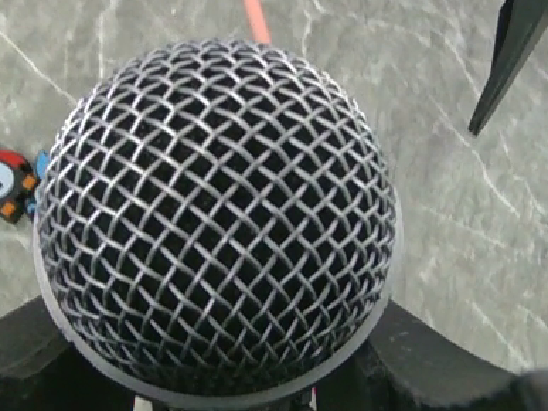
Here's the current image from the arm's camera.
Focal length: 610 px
Out of point column 373, row 163 and point column 176, row 24, closest to the camera is point column 373, row 163.
Compared with point column 249, row 357, point column 467, row 295 is farther from the lens by 0.415 metres.
The segment joining point column 360, row 285 and point column 71, row 389 has a length of 0.040 metres.
The distance separating point column 176, row 24 and point column 259, row 305 is roughly 0.505 metres.
The scene depth at point column 360, row 285 is 0.086 metres.
